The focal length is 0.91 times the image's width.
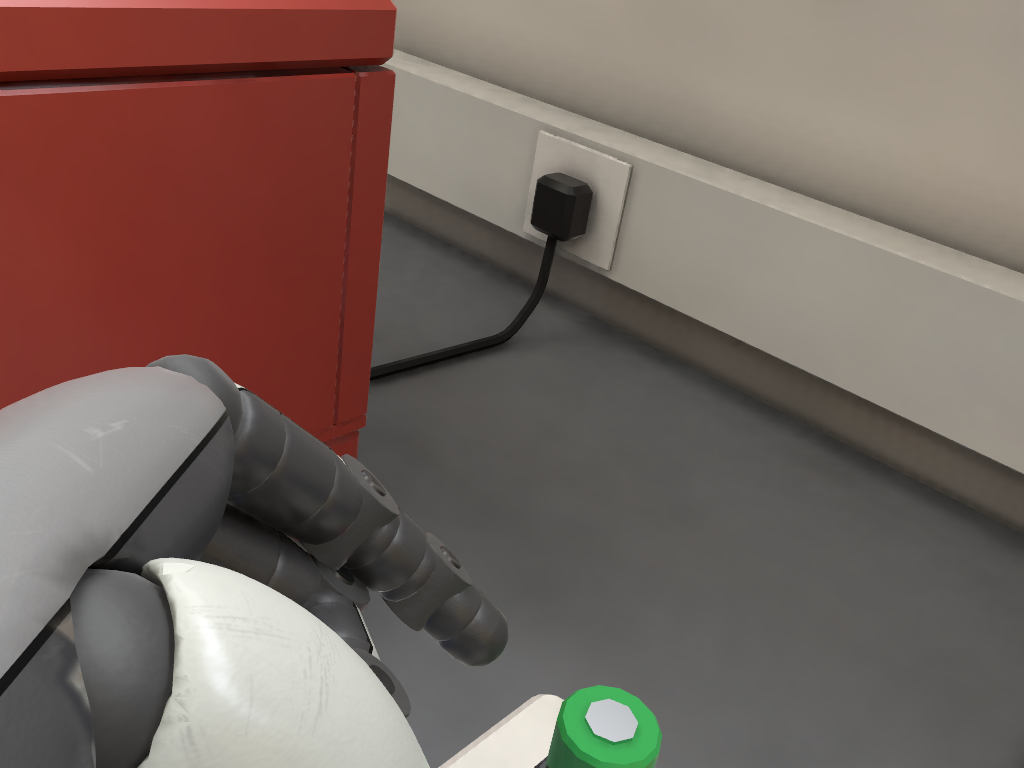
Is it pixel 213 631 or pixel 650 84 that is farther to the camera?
pixel 650 84

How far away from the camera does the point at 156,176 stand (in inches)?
9.95

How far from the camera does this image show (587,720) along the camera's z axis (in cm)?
15.9

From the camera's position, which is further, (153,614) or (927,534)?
(927,534)

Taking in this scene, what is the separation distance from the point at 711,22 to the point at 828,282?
180 millimetres

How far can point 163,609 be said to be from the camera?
75mm

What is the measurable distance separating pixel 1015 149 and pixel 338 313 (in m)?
0.350

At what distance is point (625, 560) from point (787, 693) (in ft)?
0.299

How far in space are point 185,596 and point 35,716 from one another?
1.6 centimetres

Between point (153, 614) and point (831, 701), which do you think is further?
point (831, 701)

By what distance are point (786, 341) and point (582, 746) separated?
39.4 cm

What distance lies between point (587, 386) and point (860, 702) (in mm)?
250

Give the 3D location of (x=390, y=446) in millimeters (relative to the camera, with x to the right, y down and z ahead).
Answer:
(-62, 32, 479)

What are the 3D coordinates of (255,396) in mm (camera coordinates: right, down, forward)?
(-34, 2, 125)

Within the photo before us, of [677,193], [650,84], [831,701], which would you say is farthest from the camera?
[650,84]

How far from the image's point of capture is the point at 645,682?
1.194 ft

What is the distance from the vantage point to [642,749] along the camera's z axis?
15.7cm

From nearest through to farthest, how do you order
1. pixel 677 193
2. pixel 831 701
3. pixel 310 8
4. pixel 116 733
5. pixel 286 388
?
pixel 116 733, pixel 310 8, pixel 286 388, pixel 831 701, pixel 677 193

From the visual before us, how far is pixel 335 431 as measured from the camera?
1.150 feet

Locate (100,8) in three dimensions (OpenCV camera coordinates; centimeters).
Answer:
(-9.8, -9.0, 22.3)

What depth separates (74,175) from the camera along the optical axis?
23.6cm

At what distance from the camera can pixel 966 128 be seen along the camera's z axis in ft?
1.557

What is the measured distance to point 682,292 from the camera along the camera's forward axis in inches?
21.75
